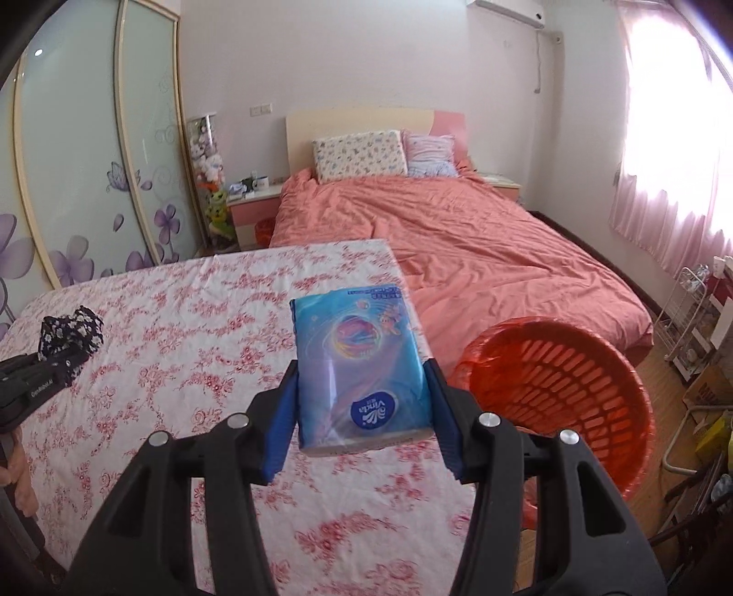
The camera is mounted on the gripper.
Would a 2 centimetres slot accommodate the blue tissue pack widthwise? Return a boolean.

False

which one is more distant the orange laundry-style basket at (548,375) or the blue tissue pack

The orange laundry-style basket

